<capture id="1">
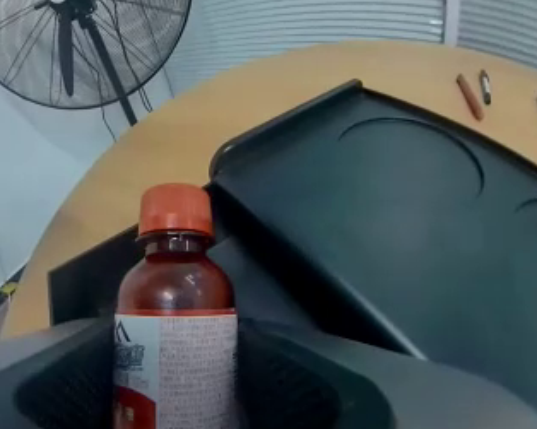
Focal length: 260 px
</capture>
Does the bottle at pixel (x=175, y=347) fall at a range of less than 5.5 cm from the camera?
no

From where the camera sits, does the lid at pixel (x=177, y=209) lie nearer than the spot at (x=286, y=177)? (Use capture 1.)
yes

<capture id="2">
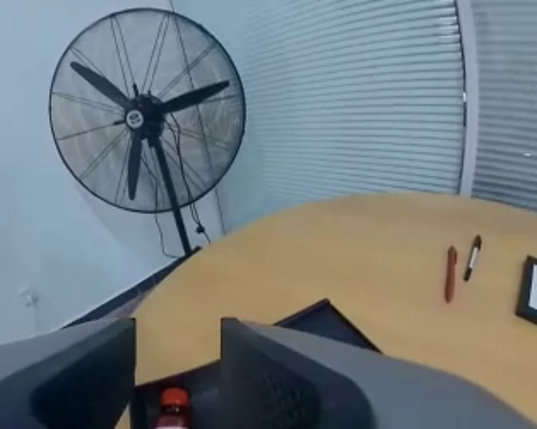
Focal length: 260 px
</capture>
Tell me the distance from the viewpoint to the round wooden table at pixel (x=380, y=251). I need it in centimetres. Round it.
53 cm

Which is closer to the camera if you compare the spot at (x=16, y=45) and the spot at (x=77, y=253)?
the spot at (x=16, y=45)

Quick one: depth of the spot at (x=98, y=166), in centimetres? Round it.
85 cm

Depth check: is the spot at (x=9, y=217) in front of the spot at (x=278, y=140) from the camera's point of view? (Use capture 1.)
no

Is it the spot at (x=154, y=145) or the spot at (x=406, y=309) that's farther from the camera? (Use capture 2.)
the spot at (x=154, y=145)

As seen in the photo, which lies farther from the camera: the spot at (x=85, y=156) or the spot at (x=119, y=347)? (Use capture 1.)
the spot at (x=85, y=156)

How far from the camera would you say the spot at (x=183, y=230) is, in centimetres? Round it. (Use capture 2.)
114 cm

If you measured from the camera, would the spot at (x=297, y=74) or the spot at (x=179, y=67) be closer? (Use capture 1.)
the spot at (x=297, y=74)

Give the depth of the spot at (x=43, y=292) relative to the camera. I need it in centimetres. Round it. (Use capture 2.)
94 cm

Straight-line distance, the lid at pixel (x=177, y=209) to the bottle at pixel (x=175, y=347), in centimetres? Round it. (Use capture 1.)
5 cm

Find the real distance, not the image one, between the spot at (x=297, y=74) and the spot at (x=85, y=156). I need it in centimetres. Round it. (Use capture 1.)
112 cm

